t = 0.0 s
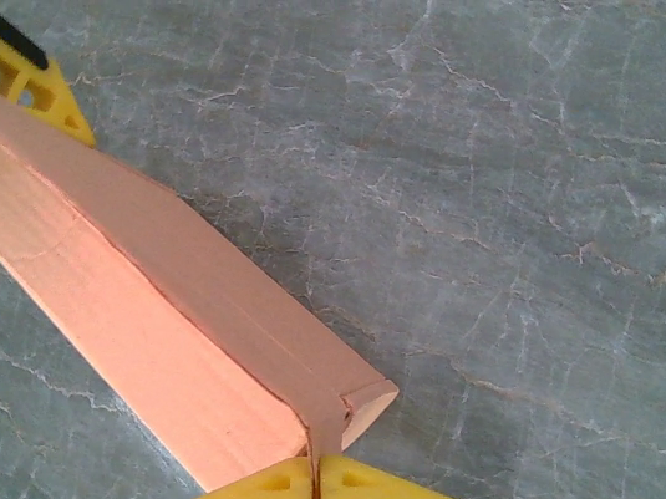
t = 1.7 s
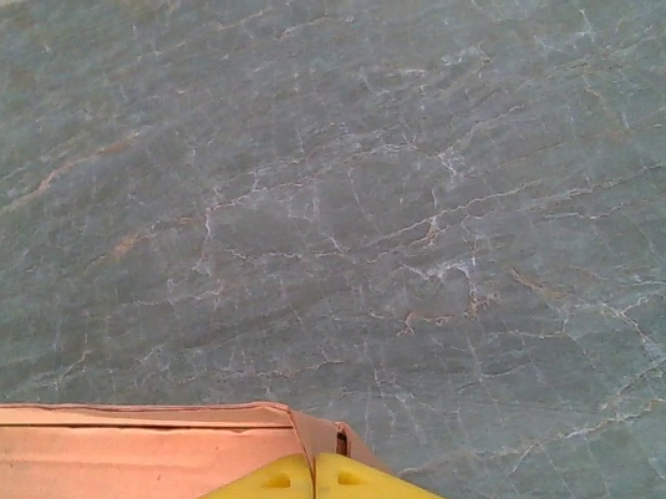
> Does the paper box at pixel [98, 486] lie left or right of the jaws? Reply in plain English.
Going by the photo, left.
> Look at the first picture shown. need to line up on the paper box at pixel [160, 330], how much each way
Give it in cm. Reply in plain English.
4 centimeters to the left and 1 centimeter up, roughly.
